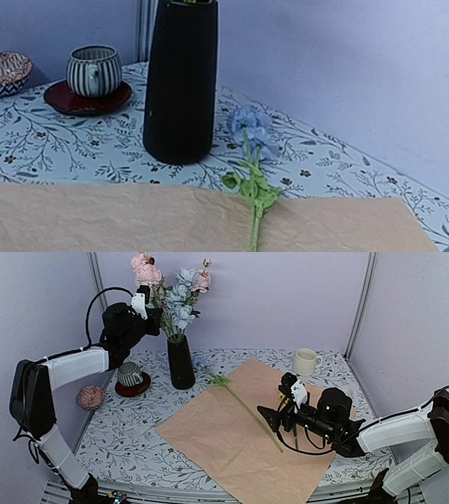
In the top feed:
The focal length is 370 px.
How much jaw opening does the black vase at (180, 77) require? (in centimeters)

About 9 cm, judging by the image.

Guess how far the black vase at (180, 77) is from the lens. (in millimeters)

It's 429 mm away.

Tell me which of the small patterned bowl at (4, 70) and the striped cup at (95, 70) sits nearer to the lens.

Closer: the striped cup

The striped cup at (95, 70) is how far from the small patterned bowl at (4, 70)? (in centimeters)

It's about 24 cm.

